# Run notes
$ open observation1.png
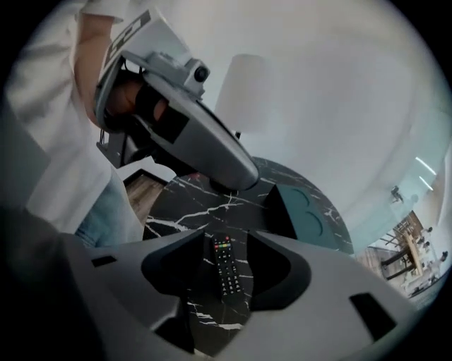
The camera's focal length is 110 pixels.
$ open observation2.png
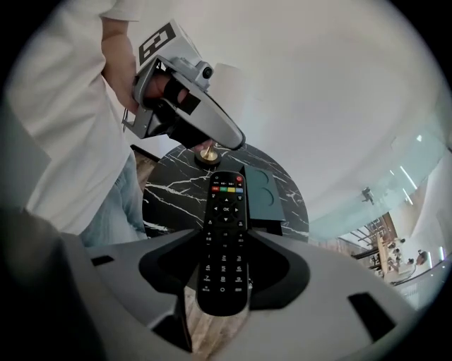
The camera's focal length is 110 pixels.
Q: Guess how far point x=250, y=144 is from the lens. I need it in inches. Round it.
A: 28
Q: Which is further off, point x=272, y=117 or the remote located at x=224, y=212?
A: point x=272, y=117
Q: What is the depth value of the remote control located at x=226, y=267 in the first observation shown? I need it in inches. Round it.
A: 7
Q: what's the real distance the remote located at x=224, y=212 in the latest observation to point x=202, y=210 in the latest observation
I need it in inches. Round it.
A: 11
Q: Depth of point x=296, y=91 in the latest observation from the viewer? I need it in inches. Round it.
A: 16
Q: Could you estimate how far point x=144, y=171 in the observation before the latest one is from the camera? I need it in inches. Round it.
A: 54
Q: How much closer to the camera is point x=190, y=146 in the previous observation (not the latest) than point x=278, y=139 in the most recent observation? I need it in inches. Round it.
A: 22
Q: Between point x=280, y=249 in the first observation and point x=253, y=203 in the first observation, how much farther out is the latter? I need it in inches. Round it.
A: 12
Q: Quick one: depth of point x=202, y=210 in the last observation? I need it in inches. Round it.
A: 14
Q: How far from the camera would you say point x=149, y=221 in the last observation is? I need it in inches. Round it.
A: 11
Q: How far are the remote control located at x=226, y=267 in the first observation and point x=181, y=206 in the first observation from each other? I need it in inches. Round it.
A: 8
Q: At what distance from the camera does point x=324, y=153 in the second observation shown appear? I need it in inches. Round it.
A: 22
